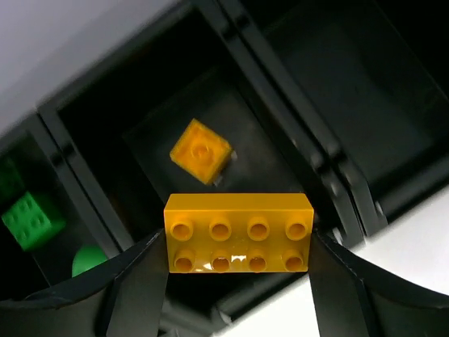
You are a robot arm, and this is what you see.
the green brick near (33, 220) left-right offset: 16 cm left.
the green brick near (33, 220) range from camera: 24 cm.
